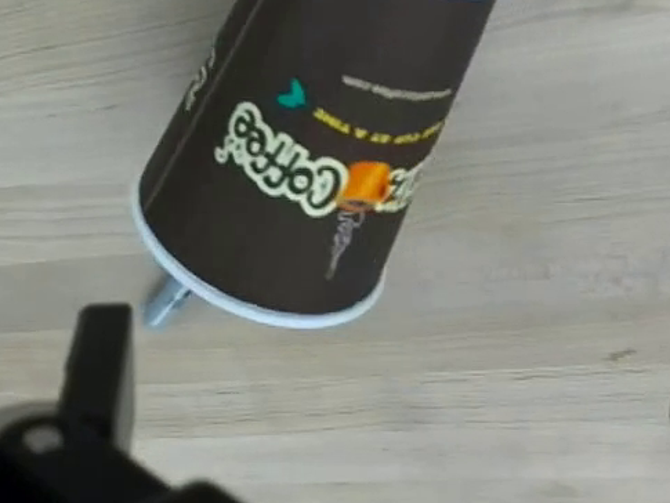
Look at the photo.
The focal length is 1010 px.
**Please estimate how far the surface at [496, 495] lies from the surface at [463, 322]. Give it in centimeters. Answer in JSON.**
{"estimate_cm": 13.1}

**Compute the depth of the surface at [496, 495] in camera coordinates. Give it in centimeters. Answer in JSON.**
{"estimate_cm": 51.6}

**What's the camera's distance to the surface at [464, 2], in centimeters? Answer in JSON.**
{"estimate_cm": 26.7}

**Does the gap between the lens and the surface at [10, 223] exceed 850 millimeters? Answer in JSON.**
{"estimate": false}

